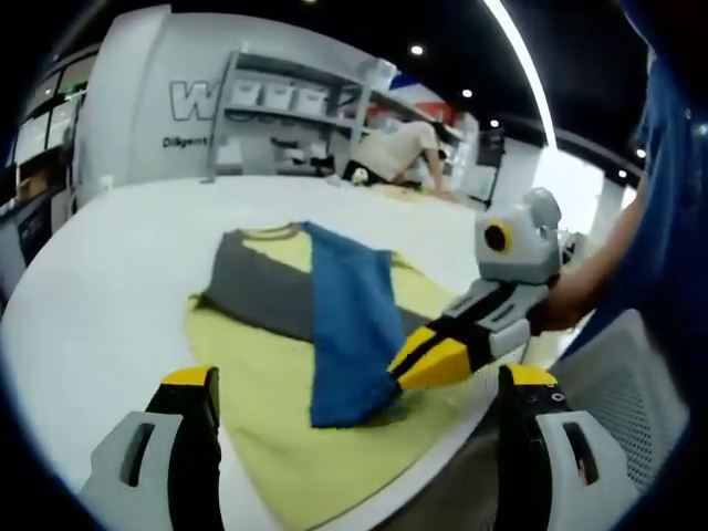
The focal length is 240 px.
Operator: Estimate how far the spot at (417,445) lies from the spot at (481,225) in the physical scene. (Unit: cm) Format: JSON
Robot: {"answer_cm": 18.8}
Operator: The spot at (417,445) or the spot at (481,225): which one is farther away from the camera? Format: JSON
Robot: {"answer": "spot at (481,225)"}
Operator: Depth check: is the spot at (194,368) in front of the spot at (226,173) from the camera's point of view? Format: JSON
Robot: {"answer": true}
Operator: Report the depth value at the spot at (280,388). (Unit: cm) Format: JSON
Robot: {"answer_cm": 16.4}
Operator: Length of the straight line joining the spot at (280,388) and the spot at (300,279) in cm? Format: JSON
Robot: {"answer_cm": 17.0}
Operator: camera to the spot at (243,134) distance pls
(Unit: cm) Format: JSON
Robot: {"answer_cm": 213.8}
